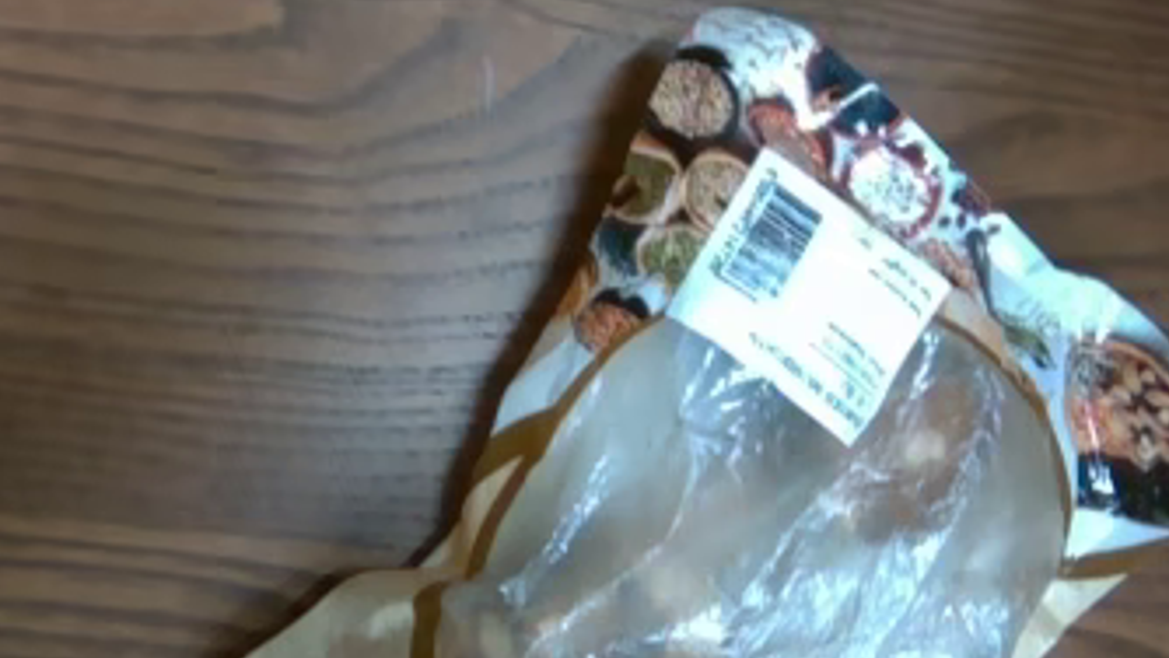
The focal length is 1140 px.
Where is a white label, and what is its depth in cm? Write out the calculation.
Location: (810, 295)
Edges: (719, 229), (902, 364)
Size in the image = √((902 − 719)² + (364 − 229)²) = 227 px
Physical size ≈ 4.4 cm
Depth = focal length × physical size / size in the image = 1140 × 4.4 / 227 = 22.1 cm
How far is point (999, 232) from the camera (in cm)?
23.4
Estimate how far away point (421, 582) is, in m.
0.250
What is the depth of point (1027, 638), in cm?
24.7
